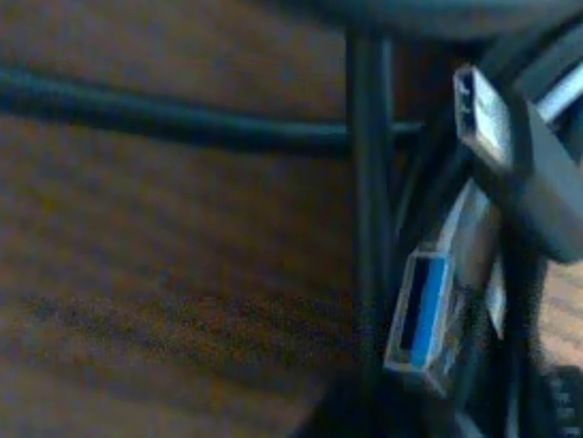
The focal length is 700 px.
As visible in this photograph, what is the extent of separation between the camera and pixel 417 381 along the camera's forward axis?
0.083 metres

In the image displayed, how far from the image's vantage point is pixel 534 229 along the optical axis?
86 millimetres

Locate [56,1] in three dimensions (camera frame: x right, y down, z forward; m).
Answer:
(-0.023, -0.022, 0.072)

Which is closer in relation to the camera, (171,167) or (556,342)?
(171,167)

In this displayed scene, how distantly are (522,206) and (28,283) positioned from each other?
5.6 cm

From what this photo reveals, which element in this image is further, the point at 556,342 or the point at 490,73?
the point at 556,342

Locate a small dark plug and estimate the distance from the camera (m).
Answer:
[483,116], 0.079 m

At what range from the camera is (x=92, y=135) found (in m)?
0.078

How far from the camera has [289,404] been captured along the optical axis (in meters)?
0.100

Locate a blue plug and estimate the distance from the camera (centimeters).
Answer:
[426,308], 8.3 centimeters

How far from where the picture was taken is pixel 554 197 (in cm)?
8.2

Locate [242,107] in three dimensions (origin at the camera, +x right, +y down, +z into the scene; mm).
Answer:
(-5, -13, 84)

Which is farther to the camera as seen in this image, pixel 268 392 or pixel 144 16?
pixel 268 392

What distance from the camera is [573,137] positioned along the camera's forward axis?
3.62 inches

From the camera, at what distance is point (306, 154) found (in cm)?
9.0

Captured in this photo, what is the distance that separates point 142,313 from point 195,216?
13mm

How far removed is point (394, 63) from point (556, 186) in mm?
26

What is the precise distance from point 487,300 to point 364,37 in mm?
40

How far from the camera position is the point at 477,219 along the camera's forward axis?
0.300 feet
